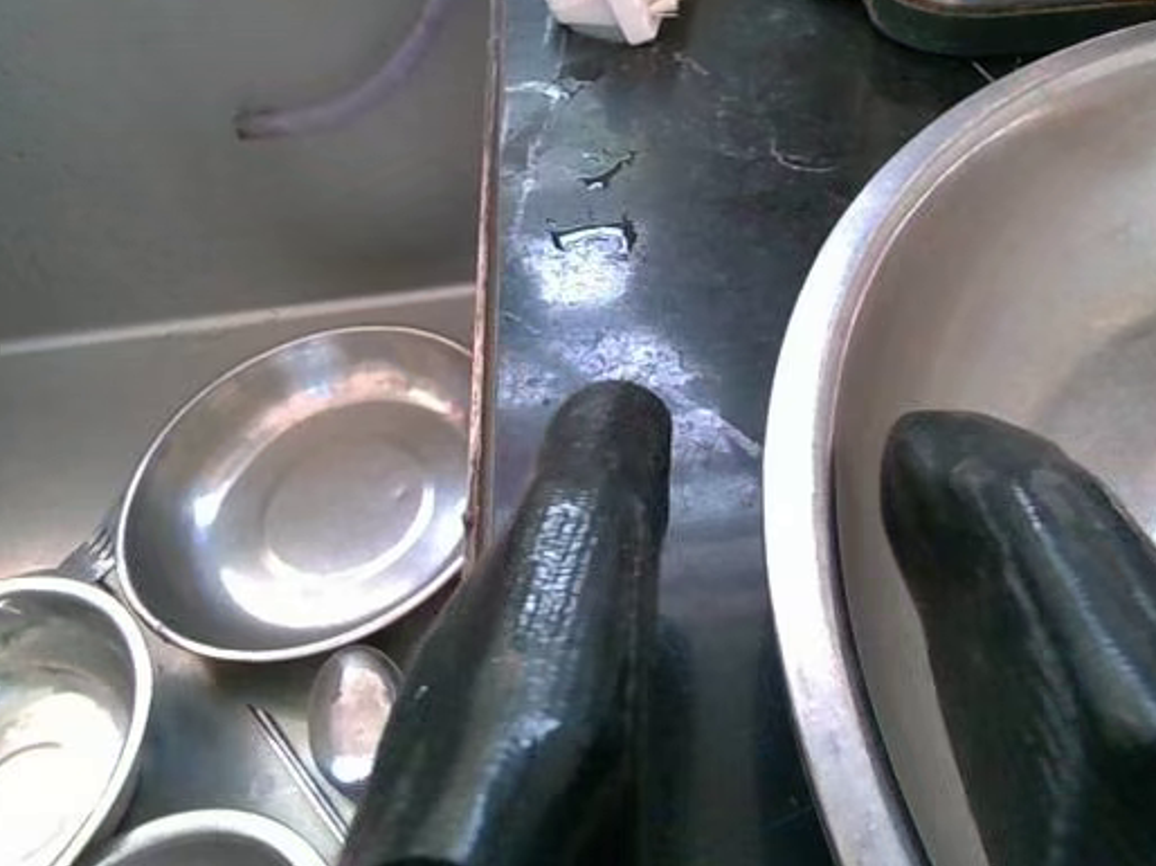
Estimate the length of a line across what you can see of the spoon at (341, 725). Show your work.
Real size ≈ 5.2 cm
Endpoints: (322, 785), (368, 646)
Size in the image = √((368 − 322)² + (785 − 646)²) = 146 px
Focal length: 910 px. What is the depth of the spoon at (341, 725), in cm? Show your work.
Depth = focal length × real size ÷ size in the image = 910 × 5.2 ÷ 146 = 32.4 cm
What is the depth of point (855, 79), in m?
0.203
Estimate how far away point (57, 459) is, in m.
0.440
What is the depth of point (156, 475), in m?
0.410
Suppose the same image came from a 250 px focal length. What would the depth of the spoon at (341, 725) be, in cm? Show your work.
Depth = focal length × real size ÷ size in the image = 250 × 5.2 ÷ 146 = 8.9 cm
